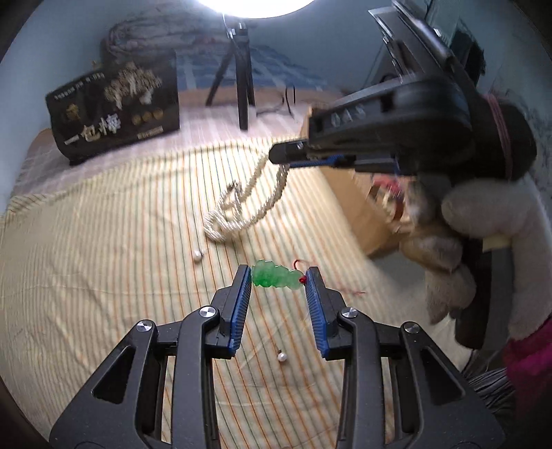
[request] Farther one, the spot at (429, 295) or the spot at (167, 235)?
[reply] I think the spot at (167, 235).
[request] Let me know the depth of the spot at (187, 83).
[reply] It's about 49.8 centimeters away.
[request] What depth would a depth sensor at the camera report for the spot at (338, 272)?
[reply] I'd say 22.9 centimeters.
